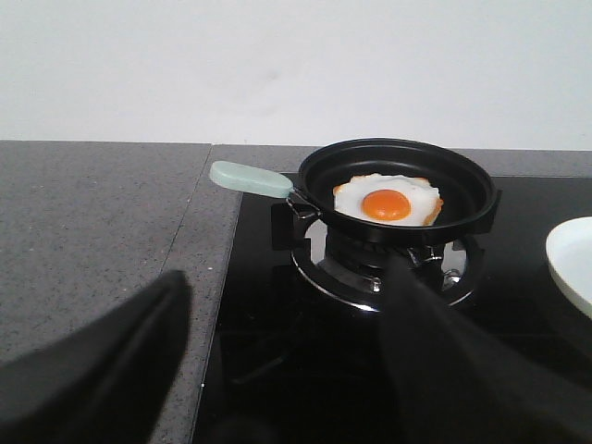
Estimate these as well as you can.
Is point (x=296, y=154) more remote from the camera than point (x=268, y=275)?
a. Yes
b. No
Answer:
a
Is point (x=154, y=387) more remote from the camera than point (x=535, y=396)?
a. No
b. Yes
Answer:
b
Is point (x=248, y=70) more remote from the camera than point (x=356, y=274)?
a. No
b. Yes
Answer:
b
